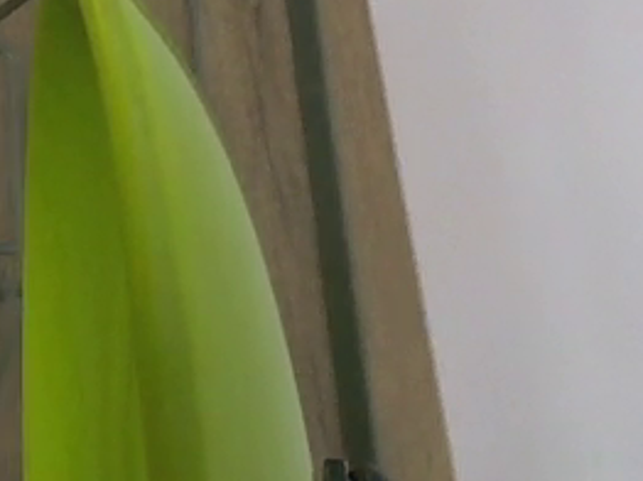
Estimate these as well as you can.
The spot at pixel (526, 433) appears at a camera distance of 42 cm.
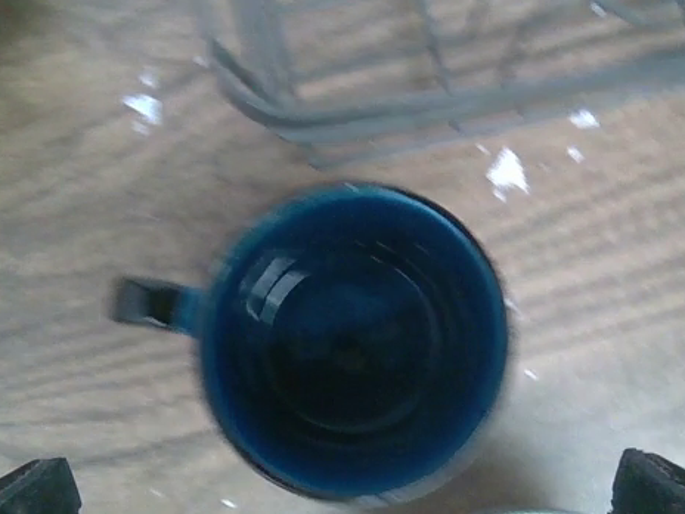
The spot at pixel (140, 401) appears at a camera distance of 24 cm.
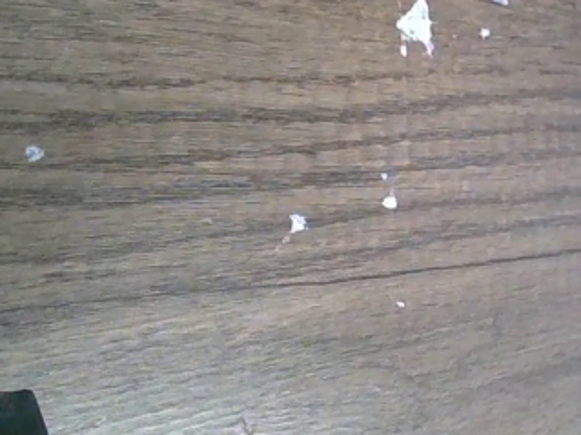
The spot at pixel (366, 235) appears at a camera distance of 21 cm.
